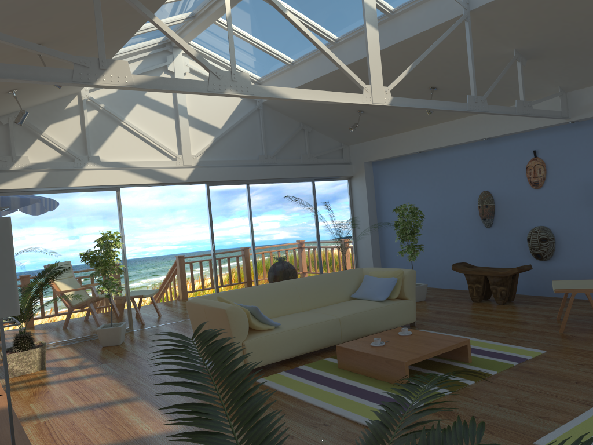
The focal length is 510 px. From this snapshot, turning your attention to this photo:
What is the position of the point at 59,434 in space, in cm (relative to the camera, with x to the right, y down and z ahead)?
(-165, 148, 358)

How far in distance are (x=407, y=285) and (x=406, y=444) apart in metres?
4.68

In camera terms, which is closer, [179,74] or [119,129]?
[119,129]

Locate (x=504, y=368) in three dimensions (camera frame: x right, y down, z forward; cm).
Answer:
(165, 116, 408)

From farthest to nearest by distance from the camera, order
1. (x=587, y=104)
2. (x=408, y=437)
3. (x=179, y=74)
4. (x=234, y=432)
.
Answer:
1. (x=179, y=74)
2. (x=587, y=104)
3. (x=234, y=432)
4. (x=408, y=437)

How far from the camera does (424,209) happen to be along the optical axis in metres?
8.36

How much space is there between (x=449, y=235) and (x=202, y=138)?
4.09 meters

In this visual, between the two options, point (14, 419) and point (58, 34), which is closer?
point (14, 419)

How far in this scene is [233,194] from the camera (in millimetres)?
7997

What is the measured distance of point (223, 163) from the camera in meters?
7.90

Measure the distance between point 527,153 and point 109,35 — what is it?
5.33 metres

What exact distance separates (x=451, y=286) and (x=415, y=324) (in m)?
2.51

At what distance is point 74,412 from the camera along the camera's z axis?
400 cm

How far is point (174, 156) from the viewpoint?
24.5ft

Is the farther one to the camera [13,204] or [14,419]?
[13,204]

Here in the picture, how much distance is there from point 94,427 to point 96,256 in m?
3.07

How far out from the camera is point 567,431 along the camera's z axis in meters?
2.92

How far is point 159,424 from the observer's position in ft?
11.8

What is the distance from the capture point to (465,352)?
430cm

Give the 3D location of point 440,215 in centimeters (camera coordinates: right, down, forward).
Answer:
(228, -11, 810)

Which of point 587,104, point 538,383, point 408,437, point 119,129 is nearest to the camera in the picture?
point 408,437

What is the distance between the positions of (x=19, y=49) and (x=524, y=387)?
4.51 m

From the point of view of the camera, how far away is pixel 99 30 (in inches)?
119
